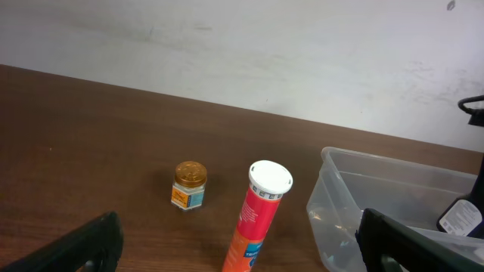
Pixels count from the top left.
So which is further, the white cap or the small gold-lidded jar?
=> small gold-lidded jar
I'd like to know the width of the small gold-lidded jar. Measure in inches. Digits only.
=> 1.5
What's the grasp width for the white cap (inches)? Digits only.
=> 1.3
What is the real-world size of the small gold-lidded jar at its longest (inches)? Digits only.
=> 2.4
